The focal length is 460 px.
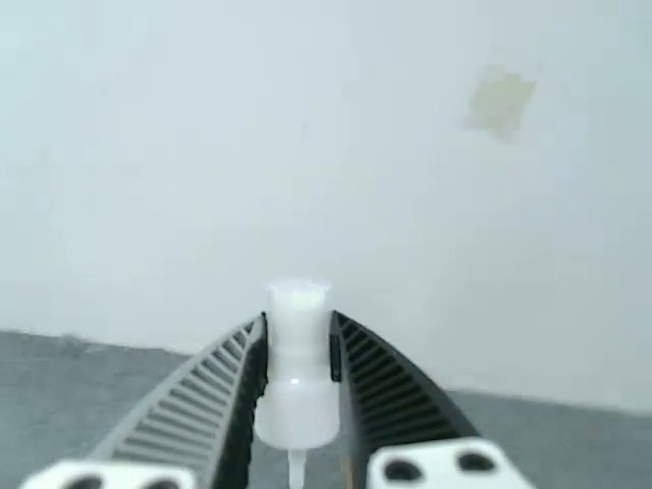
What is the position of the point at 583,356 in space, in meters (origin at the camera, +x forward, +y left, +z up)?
(0.575, -0.321, -0.131)

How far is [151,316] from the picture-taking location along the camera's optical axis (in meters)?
0.57

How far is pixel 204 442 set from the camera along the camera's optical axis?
0.265 ft

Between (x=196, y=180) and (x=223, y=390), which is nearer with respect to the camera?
(x=223, y=390)

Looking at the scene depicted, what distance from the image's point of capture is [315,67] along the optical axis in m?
0.45

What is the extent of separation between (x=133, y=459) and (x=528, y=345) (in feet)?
1.89

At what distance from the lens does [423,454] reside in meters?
0.07

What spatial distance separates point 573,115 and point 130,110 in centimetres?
44.2

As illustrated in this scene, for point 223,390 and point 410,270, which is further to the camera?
point 410,270

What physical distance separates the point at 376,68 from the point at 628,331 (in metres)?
0.43

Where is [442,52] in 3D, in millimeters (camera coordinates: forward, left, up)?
(437, -111, 188)

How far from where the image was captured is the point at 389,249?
1.712 ft

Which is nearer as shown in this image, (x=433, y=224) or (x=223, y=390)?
(x=223, y=390)

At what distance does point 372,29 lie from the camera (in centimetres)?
43.0

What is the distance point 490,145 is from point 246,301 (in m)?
0.33

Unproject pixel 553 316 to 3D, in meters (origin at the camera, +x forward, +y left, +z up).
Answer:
(0.552, -0.274, -0.078)

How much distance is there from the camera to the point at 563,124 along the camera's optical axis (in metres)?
0.46

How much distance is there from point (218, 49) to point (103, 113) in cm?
14.0

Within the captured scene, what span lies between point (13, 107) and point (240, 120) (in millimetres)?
230

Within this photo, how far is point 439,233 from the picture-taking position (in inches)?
20.13

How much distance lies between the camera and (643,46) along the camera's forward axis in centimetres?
42.4
